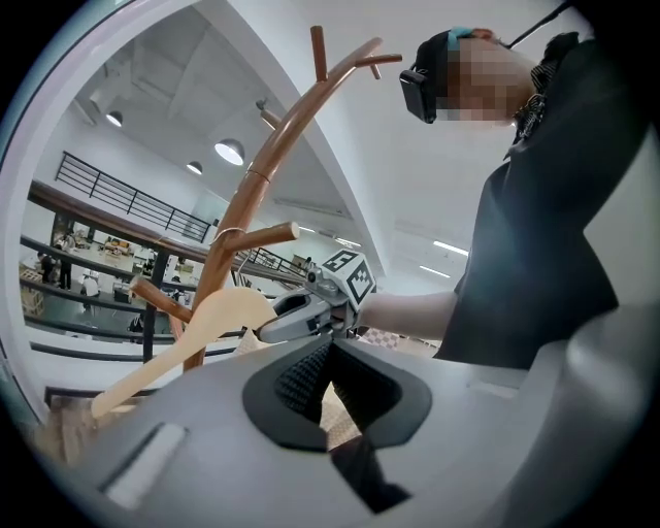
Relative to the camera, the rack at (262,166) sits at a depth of 16.0 centimeters.
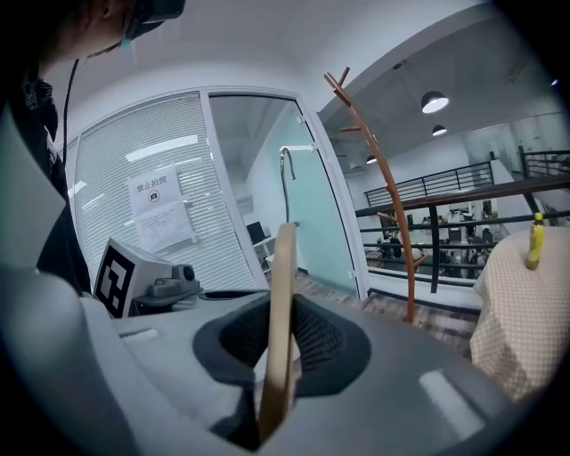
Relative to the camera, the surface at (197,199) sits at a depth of 71.6 centimeters.
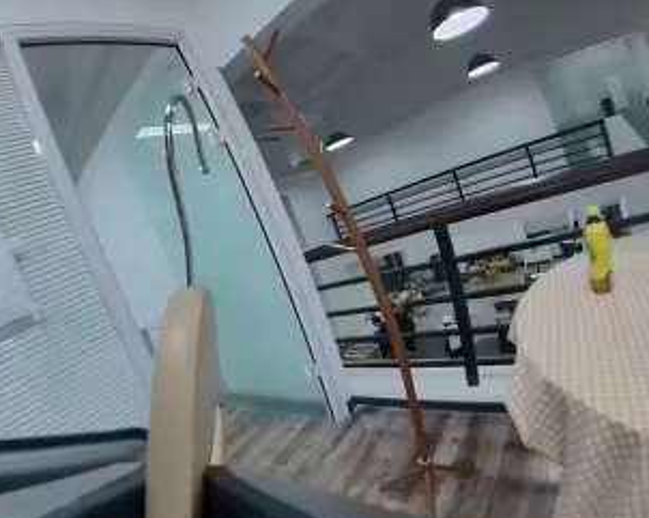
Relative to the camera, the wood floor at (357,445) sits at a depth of 170.3 centimeters.
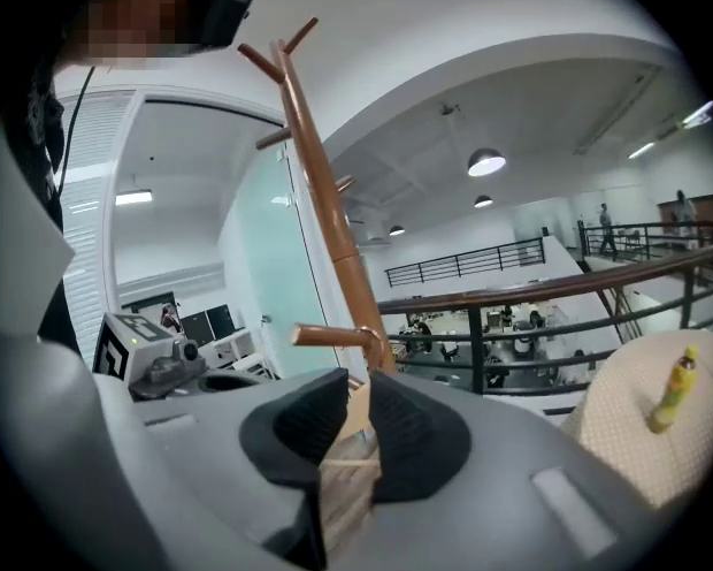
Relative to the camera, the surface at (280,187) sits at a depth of 110.6 centimeters.
